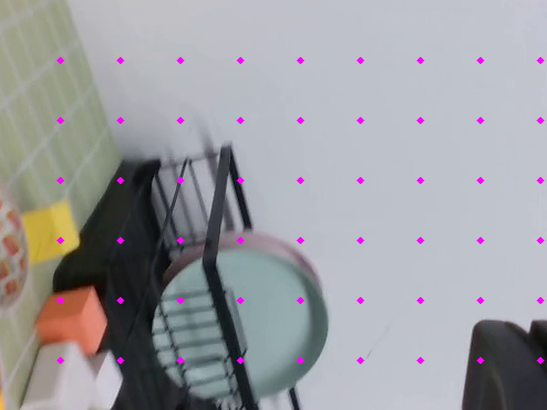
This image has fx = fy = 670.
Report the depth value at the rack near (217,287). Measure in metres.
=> 0.526 meters
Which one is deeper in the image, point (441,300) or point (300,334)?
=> Point (441,300)
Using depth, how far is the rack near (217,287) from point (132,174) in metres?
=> 0.251 meters
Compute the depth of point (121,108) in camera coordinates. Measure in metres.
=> 0.758 meters
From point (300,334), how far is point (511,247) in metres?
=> 0.291 meters
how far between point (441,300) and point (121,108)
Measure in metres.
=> 0.455 meters
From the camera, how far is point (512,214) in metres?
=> 0.804 meters
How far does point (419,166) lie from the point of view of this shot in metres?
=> 0.785 meters
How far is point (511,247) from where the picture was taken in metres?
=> 0.819 meters
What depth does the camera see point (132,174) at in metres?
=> 0.729 meters
